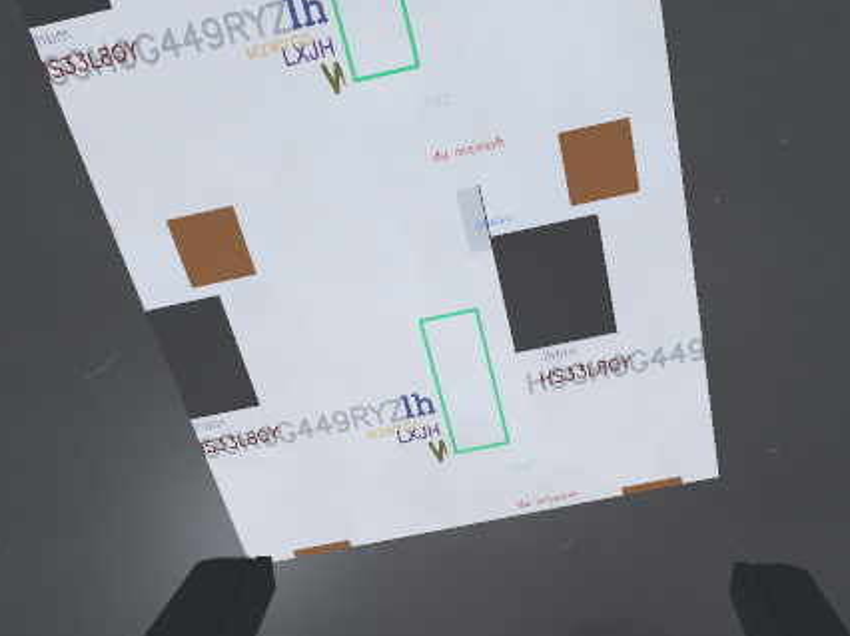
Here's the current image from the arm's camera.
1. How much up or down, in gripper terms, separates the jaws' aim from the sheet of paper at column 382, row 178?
up by 1.3 cm
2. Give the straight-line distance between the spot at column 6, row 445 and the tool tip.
approximately 31.5 cm
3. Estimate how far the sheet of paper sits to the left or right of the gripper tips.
left by 4.6 cm
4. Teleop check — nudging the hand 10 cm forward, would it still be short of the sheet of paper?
yes
